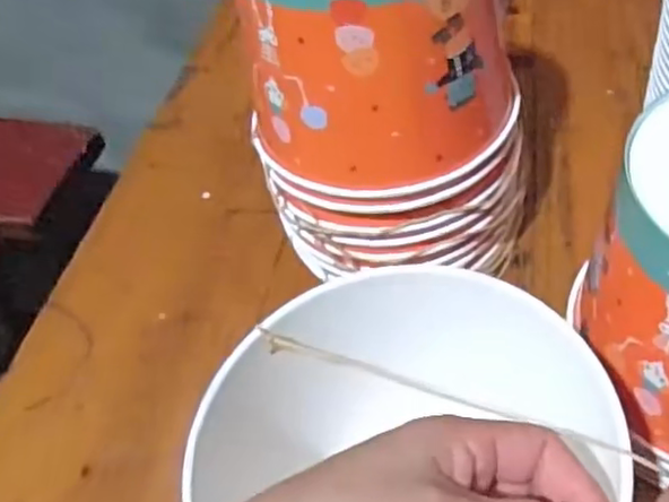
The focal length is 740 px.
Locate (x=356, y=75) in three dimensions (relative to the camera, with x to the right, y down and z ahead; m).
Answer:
(0.011, -0.087, 0.363)

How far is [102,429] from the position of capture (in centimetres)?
47.2

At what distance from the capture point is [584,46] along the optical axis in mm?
624

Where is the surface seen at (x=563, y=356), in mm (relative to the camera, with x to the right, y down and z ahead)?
(94, 43, 298)

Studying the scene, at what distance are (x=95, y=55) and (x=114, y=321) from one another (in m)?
0.845

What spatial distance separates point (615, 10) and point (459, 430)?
1.737 ft

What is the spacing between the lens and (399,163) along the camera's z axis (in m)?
0.405

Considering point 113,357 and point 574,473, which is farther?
point 113,357

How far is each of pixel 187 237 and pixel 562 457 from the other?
1.186 feet

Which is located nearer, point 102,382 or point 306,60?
point 306,60

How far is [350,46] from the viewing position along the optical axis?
353mm

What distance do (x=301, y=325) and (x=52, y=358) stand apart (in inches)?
8.61

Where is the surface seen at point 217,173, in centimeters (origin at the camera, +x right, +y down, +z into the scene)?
(-8.9, -6.1, 59.1)

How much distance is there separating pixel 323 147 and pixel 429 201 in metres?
0.071

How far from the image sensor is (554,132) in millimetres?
558

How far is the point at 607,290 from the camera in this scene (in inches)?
13.65

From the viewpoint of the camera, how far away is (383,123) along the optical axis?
0.384 m

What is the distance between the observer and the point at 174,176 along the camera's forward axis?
59.0 cm

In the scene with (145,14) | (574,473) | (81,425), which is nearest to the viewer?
(574,473)

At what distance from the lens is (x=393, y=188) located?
41.6cm

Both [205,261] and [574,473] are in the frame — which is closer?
[574,473]

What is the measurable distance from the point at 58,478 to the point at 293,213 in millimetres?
198

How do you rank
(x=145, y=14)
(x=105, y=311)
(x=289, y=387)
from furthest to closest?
(x=145, y=14), (x=105, y=311), (x=289, y=387)
